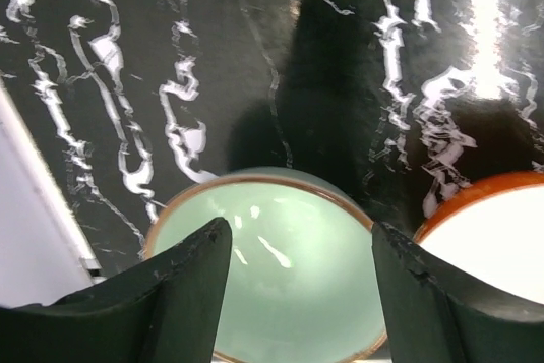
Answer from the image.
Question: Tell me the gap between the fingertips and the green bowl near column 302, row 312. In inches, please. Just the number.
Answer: 3.5

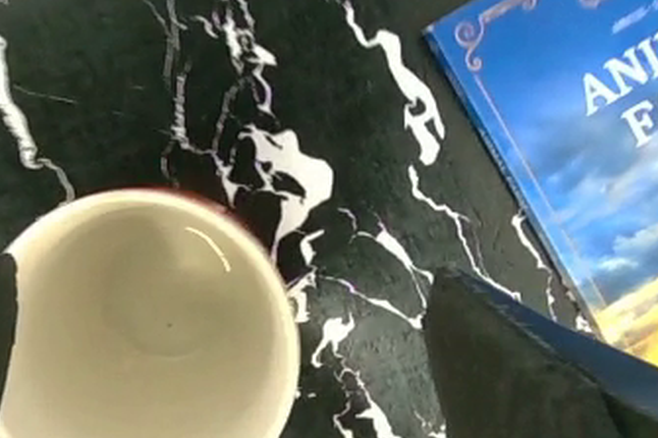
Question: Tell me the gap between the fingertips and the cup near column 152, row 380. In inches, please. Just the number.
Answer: 5.3

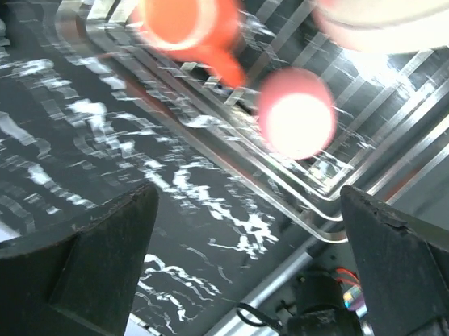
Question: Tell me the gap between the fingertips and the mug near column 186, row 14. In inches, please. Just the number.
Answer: 5.6

